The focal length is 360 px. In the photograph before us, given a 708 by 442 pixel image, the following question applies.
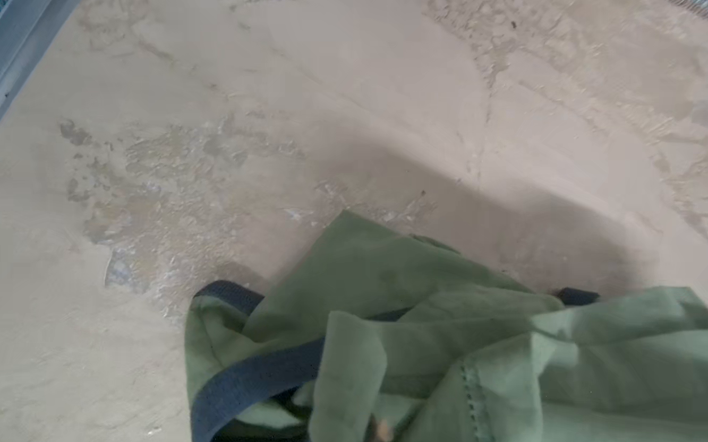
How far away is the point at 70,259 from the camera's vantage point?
0.18 metres

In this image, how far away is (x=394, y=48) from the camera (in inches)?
9.49

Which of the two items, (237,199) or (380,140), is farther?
(380,140)

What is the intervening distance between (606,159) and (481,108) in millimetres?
94

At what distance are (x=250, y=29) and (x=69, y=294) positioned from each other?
0.573ft

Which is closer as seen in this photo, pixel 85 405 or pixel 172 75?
pixel 85 405

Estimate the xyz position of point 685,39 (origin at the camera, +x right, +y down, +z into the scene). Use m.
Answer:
(0.258, -0.132, 0.284)

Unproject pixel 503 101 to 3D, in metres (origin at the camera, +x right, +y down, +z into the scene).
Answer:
(0.101, -0.076, 0.245)

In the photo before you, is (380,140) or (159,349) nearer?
(159,349)

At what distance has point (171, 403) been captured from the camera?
176 millimetres

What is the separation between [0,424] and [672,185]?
413 millimetres

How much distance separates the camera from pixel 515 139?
240mm

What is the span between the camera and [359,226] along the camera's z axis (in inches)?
7.91

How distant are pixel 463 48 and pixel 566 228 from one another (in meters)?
0.13

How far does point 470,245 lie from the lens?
0.718 ft

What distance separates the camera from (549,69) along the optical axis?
257 mm

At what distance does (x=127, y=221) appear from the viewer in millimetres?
192

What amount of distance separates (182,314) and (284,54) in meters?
0.16

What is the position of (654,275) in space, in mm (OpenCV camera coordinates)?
(196, 33, 234)

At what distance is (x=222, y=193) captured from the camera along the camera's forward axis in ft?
0.67

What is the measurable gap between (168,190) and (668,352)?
0.807 feet
